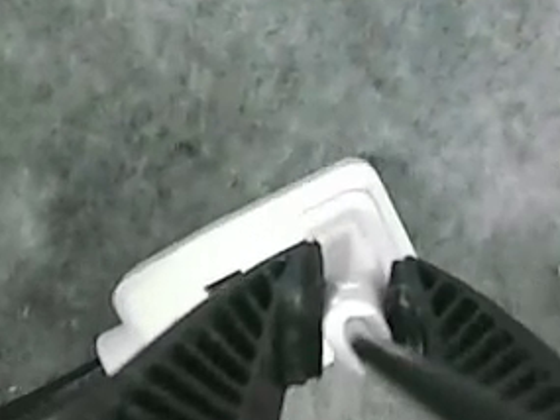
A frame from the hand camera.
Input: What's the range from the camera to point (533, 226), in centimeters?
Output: 18.3 cm
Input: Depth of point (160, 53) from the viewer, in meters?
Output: 0.190 m
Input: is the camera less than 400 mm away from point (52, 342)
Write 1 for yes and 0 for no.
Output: 1
